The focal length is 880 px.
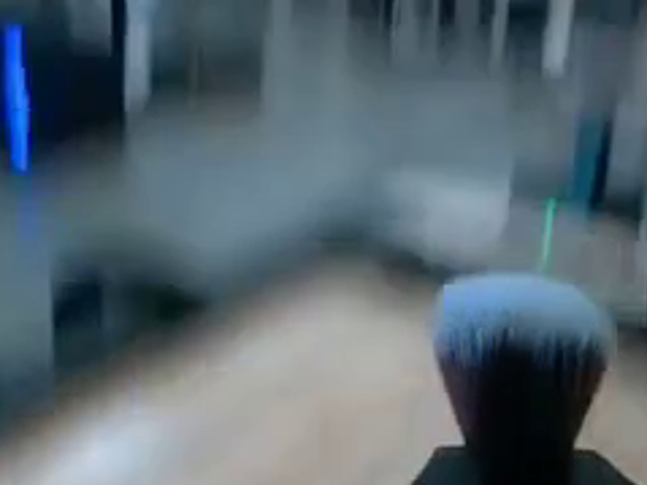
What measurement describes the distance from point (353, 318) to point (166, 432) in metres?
0.229

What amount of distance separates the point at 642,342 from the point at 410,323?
191 millimetres

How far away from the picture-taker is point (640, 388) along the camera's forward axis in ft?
2.013

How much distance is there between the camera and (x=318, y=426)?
21.69 inches

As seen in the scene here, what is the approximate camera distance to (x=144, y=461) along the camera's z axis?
1.644 ft

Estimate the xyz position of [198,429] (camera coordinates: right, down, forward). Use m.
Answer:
(-0.074, 0.114, 0.539)

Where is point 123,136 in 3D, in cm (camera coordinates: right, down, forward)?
(-71.6, -37.5, 342.4)

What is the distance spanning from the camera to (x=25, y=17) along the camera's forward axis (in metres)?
3.385

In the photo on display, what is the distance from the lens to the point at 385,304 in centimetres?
75.3

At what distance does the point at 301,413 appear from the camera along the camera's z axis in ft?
1.854

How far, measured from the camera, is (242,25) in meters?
3.904

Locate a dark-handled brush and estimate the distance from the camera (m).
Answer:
(521, 372), 0.085 m

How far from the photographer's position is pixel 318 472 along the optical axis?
0.499 meters
